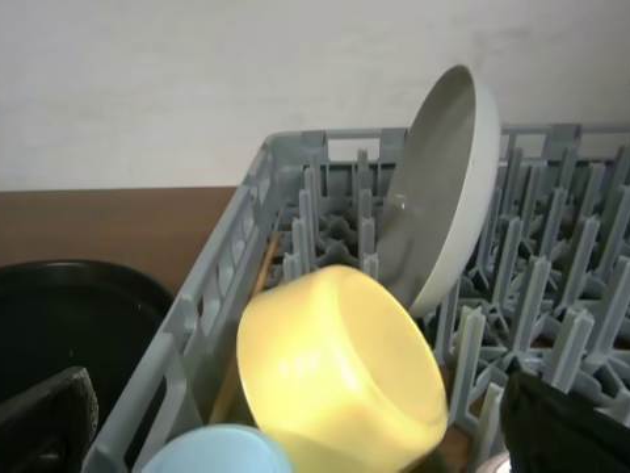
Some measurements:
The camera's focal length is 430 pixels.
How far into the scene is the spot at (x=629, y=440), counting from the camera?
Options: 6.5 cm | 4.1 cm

6.5 cm

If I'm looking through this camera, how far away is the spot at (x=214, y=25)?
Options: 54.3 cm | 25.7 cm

54.3 cm

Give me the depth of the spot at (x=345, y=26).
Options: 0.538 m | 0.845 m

0.538 m

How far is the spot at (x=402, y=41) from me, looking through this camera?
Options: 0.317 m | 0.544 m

0.544 m

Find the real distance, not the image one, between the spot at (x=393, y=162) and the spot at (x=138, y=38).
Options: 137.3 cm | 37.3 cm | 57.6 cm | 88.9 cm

37.3 cm

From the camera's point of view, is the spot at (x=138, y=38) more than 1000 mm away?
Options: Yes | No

No

